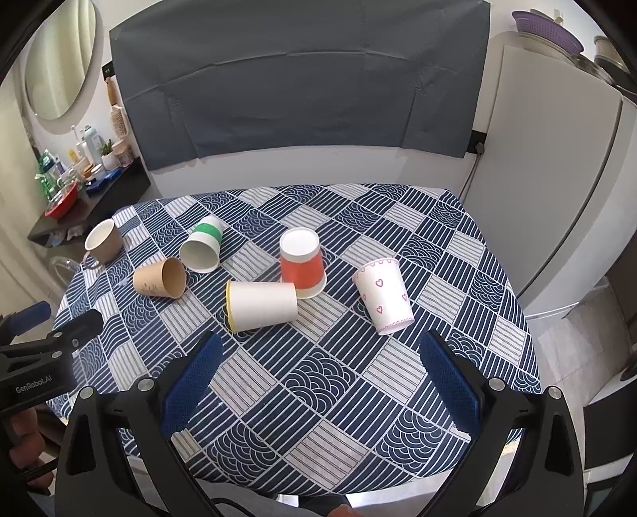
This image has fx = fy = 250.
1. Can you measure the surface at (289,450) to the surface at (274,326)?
Estimated: 175 millimeters.
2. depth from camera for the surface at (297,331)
That's 333 millimeters.
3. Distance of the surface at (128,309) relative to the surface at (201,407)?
Best guess: 241 millimeters.
